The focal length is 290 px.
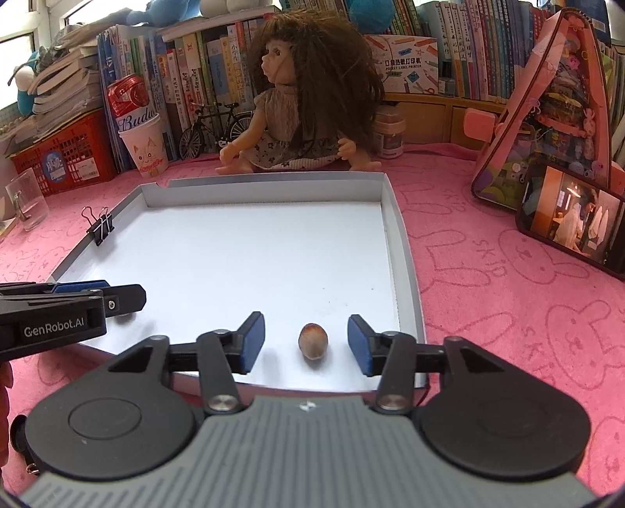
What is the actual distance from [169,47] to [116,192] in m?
0.28

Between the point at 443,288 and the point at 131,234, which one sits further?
the point at 131,234

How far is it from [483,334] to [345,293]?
104 mm

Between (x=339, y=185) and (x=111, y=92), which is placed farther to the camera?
(x=111, y=92)

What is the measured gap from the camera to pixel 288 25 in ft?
0.87

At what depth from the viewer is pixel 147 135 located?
0.40 metres

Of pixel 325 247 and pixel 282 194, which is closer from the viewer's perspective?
pixel 325 247

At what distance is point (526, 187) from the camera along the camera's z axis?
233 millimetres

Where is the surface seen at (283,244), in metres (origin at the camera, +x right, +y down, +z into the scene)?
(-0.022, -0.004, 0.257)

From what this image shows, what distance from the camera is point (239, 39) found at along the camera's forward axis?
0.38 meters

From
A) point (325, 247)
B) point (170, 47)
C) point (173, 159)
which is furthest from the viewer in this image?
point (173, 159)

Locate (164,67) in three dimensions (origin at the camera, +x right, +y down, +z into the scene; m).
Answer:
(-0.261, -0.328, 0.405)

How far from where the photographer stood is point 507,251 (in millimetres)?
228

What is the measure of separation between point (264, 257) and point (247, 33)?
1.281 feet

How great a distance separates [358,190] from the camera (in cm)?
29.7

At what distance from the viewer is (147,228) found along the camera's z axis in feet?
0.98

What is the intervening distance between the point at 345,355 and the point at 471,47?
0.49 m

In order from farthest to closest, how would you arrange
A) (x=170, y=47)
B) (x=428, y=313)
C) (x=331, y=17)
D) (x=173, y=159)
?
(x=173, y=159) → (x=170, y=47) → (x=331, y=17) → (x=428, y=313)

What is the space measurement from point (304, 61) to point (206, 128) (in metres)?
0.24

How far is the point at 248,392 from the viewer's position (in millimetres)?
124

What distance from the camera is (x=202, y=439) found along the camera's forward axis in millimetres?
43

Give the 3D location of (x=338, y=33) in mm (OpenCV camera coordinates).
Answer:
(35, -252, 271)

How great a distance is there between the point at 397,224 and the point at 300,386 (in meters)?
0.14
